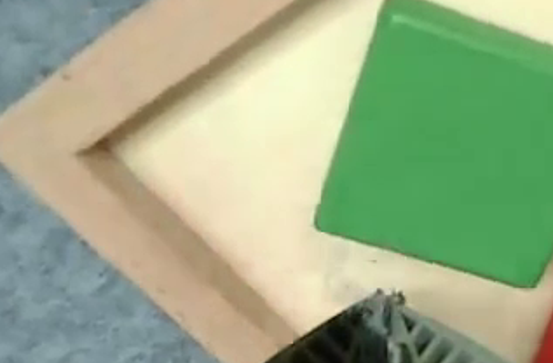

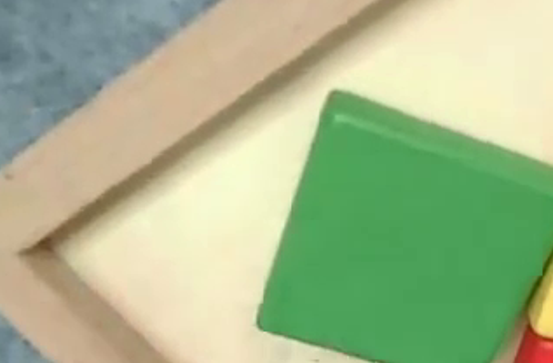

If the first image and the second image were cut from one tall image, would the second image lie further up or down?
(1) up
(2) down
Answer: (1)
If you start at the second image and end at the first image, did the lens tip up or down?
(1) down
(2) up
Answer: (1)
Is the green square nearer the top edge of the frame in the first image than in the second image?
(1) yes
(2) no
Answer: (1)
